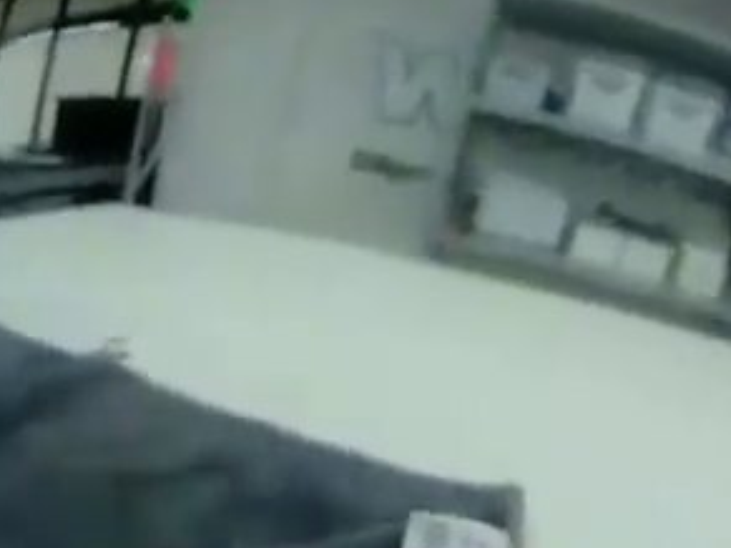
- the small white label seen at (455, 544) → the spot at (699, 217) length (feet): 9
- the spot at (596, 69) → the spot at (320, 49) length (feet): 5
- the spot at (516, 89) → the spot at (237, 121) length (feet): 5
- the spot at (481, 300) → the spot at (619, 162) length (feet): 7
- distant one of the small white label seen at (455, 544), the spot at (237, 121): spot at (237, 121)
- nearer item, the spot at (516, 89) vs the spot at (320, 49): spot at (516, 89)
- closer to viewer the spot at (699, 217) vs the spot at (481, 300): spot at (481, 300)
